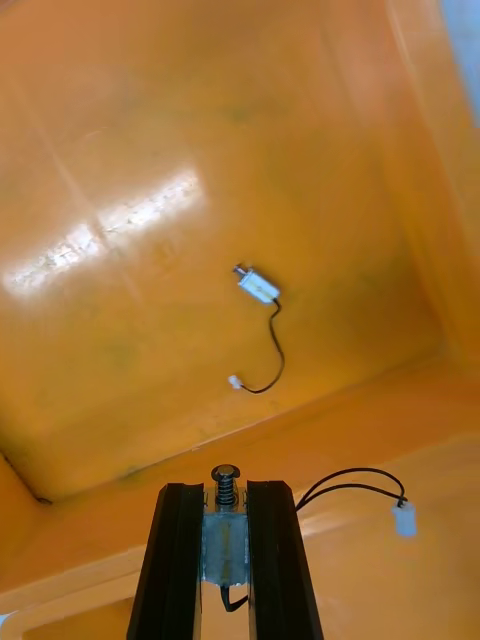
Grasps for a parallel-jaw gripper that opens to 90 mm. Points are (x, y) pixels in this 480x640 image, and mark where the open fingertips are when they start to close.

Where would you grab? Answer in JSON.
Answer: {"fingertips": [[241, 307], [276, 262]]}

